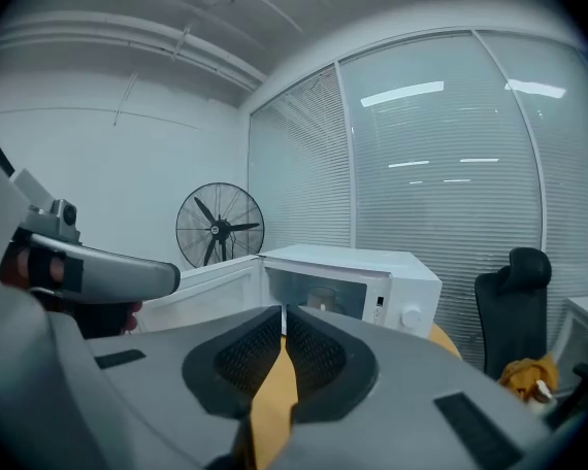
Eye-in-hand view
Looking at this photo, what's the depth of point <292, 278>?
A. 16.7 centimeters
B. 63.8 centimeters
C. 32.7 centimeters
B

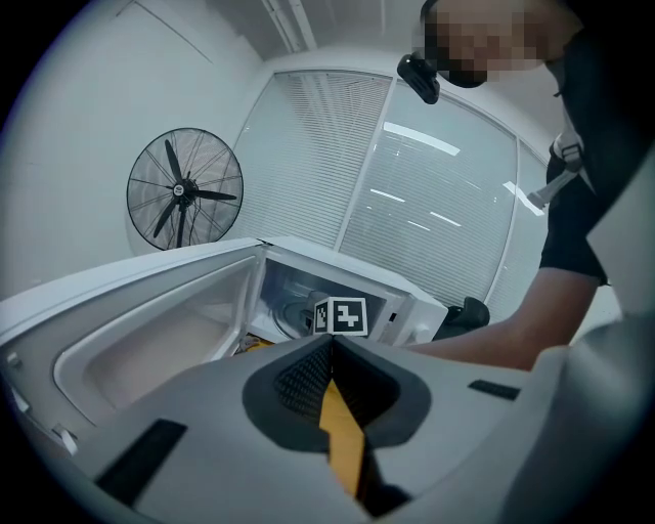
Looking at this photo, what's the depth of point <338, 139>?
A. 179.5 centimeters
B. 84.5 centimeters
B

